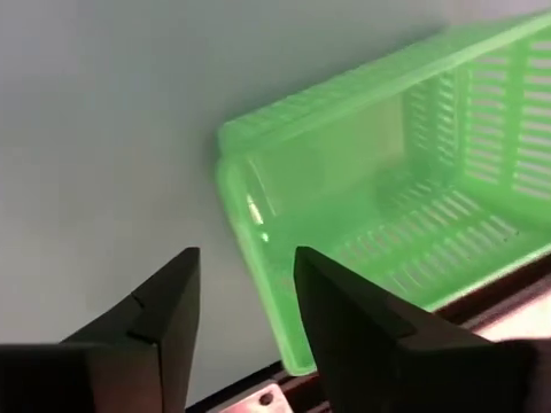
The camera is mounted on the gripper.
what is distance of the loose green basket at [408, 172] to the camera
In m, please. Tell me briefly. I'd estimate 0.20 m.
Is the loose green basket at [408, 172] on the gripper's line, within 0.04 m? No
